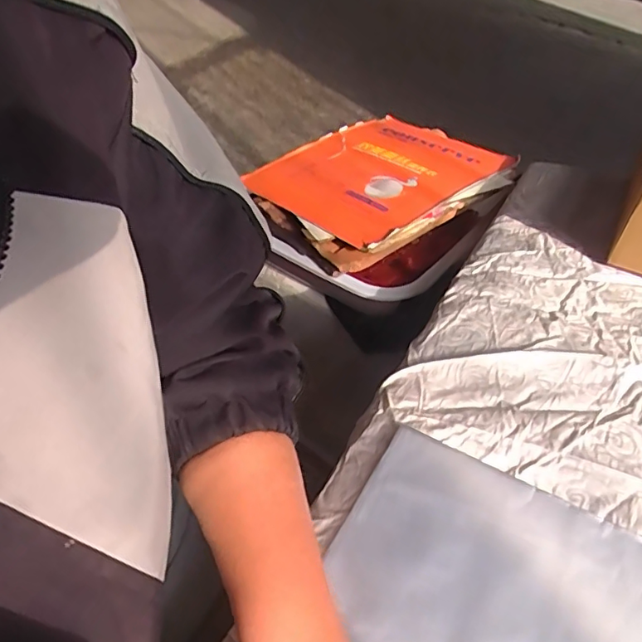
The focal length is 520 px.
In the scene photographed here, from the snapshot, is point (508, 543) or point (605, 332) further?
point (605, 332)

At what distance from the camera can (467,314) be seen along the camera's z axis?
471mm

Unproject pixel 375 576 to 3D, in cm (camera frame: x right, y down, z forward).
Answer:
(3.2, 14.9, 30.2)

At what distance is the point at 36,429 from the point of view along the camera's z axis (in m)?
0.18

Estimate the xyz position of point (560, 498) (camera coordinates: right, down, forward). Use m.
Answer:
(0.157, 0.117, 0.342)

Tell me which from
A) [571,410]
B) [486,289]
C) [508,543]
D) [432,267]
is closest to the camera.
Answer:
[508,543]

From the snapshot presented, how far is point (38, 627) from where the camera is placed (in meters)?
0.18

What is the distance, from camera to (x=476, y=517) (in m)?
0.33

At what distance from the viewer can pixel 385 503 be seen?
33.4cm

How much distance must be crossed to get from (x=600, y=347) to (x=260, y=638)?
35.3 centimetres

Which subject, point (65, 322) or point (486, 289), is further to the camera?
point (486, 289)

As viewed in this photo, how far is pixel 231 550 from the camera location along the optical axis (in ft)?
0.80

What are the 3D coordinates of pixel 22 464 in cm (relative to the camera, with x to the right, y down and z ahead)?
(-10.1, 4.9, 17.6)

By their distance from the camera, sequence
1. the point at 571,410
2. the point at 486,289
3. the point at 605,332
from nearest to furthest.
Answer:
the point at 571,410, the point at 605,332, the point at 486,289

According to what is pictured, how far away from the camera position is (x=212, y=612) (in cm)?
38.0

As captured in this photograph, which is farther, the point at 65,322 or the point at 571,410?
the point at 571,410

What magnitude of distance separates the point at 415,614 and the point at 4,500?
8.73 inches

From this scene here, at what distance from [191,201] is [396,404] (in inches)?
9.16

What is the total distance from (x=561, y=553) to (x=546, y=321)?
0.21 m

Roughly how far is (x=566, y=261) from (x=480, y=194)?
0.18 metres

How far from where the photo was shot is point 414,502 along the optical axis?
336 mm

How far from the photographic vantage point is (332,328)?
673 millimetres

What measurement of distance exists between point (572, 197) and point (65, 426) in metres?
0.65
